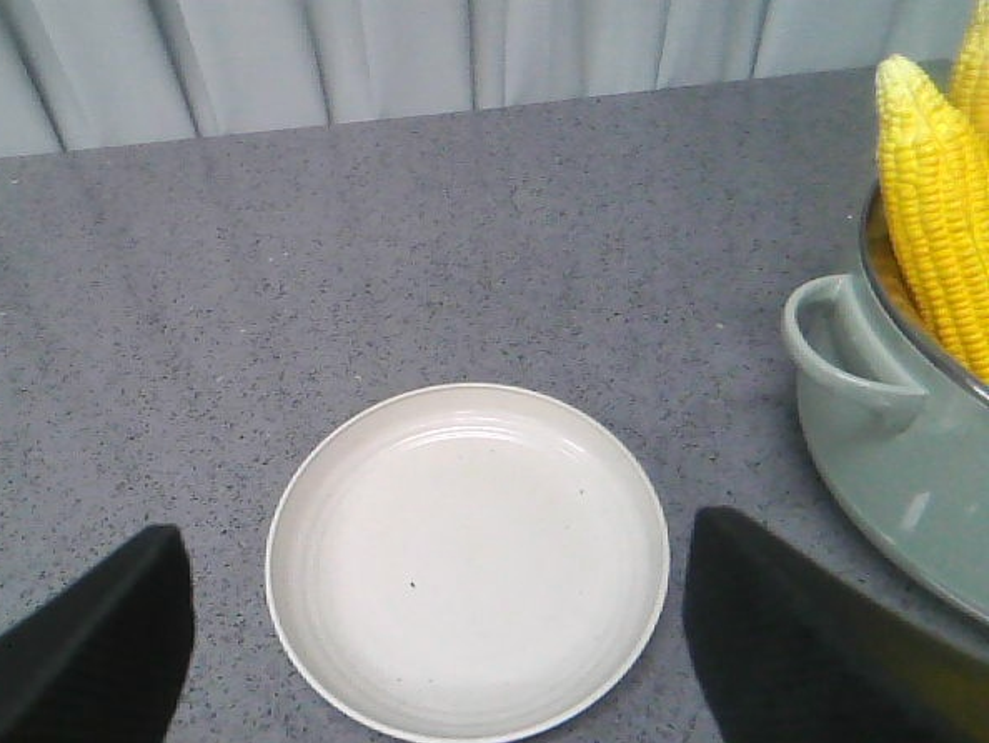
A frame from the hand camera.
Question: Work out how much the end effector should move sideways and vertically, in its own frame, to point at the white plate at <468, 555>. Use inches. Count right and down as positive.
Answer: [0.7, 6.7]

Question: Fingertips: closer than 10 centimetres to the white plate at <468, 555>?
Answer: no

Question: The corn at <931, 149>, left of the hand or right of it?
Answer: right

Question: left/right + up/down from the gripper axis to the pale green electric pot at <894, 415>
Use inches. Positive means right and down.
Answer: [7.3, 2.8]

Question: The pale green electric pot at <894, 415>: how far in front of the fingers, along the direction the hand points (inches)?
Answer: 7.8

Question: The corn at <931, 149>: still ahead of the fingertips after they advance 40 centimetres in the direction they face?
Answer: no

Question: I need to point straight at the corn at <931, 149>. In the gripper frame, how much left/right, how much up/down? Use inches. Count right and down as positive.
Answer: [7.9, -1.1]

